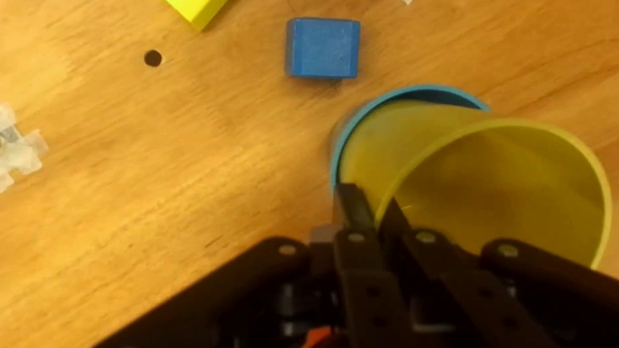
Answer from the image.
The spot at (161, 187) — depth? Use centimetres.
28 centimetres from the camera.

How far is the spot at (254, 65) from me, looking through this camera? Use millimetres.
Around 275 millimetres.

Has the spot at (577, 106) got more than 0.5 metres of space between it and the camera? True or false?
false

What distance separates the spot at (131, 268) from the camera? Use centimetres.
29 centimetres from the camera.

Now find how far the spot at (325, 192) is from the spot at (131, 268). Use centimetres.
I get 13 centimetres.

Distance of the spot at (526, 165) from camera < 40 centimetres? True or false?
true

